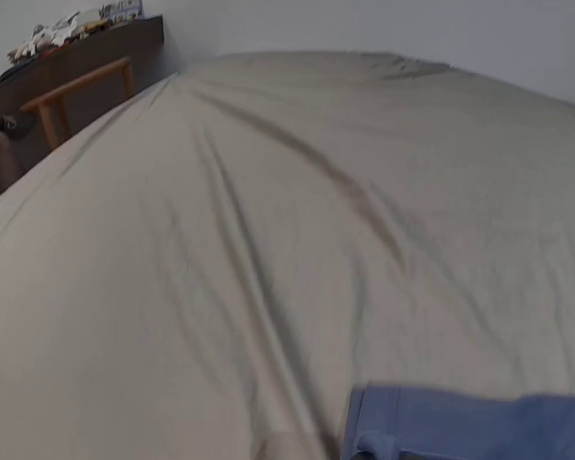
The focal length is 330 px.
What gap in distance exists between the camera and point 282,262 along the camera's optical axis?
0.944 ft

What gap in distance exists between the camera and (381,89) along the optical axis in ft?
2.448

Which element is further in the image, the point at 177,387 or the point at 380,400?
the point at 177,387

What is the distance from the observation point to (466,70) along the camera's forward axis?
108.3 centimetres

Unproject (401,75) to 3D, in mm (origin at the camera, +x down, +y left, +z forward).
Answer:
(-471, -297, 885)

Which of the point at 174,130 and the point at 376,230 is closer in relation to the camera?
the point at 376,230

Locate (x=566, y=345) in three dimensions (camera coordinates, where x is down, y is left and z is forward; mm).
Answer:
(85, -220, 182)

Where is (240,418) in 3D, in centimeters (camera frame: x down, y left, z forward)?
(11.4, 3.7, 18.6)

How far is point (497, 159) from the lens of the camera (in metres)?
0.444

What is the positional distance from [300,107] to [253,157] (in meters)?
0.229

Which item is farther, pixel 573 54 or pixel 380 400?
pixel 573 54

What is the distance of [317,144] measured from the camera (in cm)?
47.9

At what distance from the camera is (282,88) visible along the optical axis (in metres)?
0.759

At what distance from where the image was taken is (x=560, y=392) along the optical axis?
0.154 m

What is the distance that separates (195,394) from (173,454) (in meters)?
0.044

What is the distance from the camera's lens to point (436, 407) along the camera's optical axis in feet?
0.533

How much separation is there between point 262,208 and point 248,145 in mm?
175

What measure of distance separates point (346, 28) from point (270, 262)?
1227 millimetres

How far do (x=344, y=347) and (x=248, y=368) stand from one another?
69 millimetres

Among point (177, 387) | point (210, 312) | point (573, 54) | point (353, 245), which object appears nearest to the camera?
point (177, 387)

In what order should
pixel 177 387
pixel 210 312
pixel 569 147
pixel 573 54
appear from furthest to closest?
pixel 573 54, pixel 569 147, pixel 210 312, pixel 177 387

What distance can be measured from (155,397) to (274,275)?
0.442ft

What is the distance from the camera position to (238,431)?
0.587 feet
